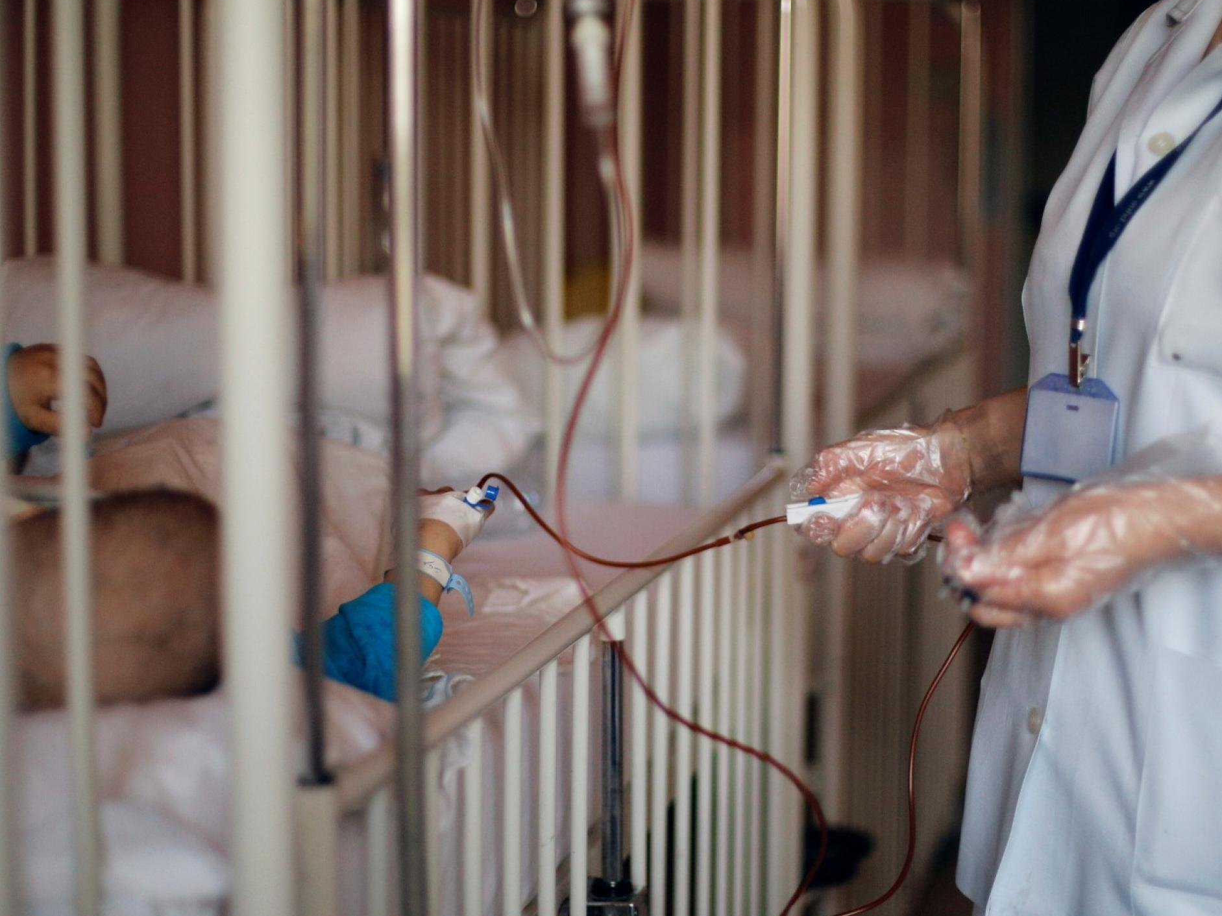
- I'm curious how wide the id badge is. Measure in metres.
- 0.07 m
